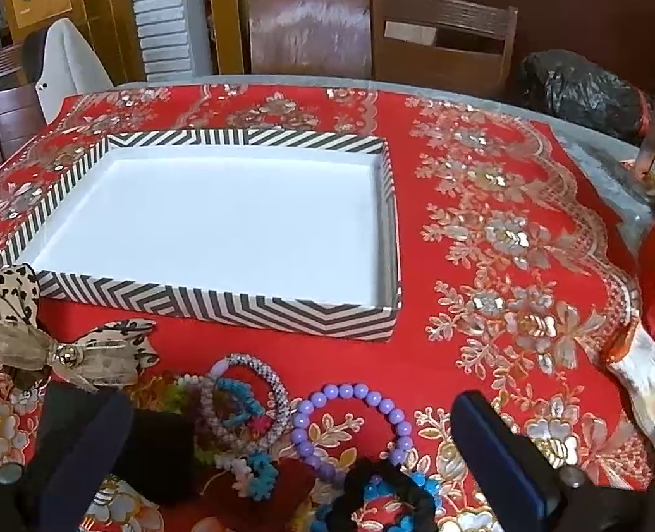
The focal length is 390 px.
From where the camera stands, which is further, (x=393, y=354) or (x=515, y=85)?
(x=515, y=85)

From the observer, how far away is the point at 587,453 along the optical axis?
0.649 feet

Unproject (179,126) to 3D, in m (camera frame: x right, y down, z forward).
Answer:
(-0.205, -0.201, 0.495)

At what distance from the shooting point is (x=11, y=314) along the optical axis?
16.9 cm

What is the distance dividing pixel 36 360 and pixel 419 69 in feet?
3.293

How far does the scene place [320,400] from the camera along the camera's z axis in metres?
0.220

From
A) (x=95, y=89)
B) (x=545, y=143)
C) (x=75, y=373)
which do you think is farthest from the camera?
(x=95, y=89)

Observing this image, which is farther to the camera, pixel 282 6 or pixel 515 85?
pixel 282 6

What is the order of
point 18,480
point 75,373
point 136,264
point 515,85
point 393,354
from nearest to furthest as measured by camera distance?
point 18,480
point 75,373
point 393,354
point 136,264
point 515,85

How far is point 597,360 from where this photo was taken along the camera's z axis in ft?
0.822

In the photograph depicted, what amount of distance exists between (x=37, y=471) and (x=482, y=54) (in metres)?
1.104

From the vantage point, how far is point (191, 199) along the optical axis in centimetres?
36.2

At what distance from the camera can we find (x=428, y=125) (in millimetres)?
513

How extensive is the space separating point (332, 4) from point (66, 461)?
3.631 ft

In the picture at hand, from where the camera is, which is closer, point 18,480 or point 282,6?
point 18,480

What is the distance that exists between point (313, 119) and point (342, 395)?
39.7 centimetres

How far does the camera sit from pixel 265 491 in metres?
0.167

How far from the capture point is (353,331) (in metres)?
0.250

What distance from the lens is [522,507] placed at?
6.3cm

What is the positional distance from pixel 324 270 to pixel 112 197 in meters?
0.249

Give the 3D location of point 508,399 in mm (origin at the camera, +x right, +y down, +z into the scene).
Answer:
(124, 87, 231)

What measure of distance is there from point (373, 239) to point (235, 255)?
0.117m

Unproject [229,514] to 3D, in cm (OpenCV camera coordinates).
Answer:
(-4.6, 12.5, 16.1)
